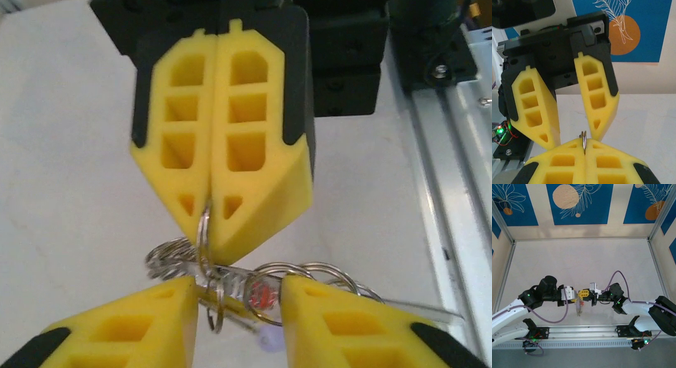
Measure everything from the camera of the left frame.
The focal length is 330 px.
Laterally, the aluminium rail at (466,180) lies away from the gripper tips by 19.7 centimeters to the right.
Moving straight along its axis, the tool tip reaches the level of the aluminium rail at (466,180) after 18.0 centimeters.
